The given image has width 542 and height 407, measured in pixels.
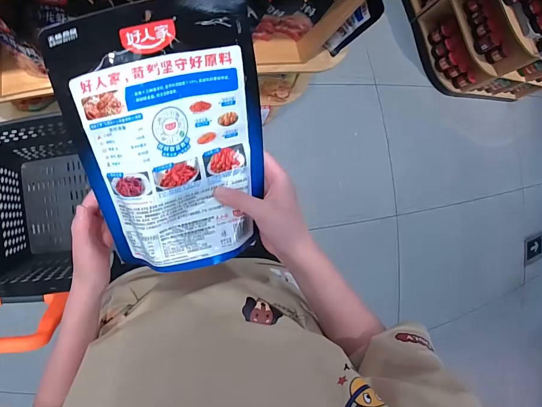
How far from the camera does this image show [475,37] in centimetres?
150.7

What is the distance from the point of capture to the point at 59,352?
1.071 ft

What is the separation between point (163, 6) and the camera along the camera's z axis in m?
0.264

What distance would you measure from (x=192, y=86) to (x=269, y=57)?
0.572 meters

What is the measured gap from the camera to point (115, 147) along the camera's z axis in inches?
12.04

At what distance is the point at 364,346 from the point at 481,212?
192.5 cm

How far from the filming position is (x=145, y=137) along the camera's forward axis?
0.302m

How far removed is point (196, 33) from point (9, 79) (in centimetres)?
62.9

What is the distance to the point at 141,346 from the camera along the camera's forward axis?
295mm

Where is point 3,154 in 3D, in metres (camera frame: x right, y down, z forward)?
(-0.884, -0.165, 0.980)

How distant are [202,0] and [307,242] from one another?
0.243 metres

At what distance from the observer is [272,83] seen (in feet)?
3.453

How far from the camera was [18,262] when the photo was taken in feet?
3.205

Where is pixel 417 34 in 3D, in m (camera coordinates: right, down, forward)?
(0.948, -0.940, 1.899)

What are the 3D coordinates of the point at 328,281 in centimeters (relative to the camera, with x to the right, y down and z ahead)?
(6.3, 8.0, 37.7)

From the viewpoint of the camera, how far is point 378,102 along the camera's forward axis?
173.5cm
